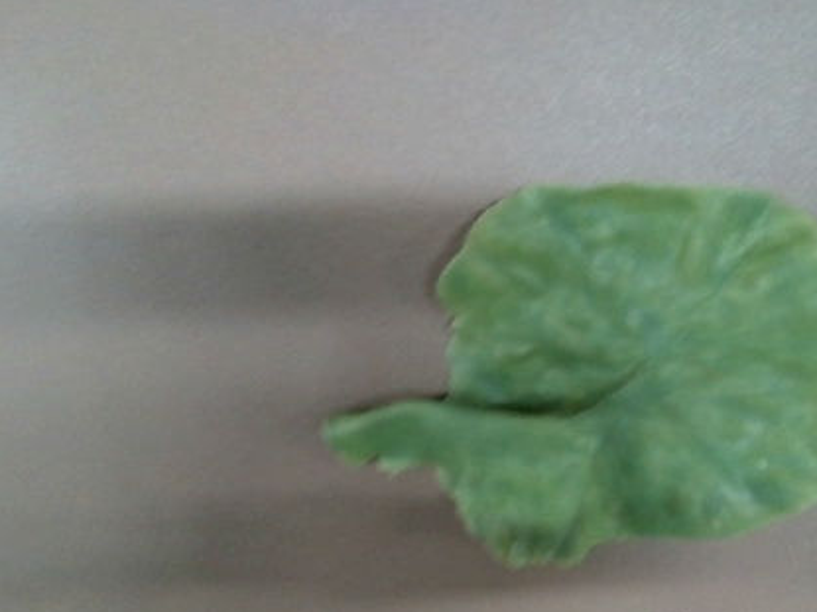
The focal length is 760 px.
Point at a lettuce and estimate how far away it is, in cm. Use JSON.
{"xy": [648, 372], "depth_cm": 20.8}
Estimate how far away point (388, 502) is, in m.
0.223
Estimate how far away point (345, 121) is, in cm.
20.0
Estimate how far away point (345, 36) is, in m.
0.195
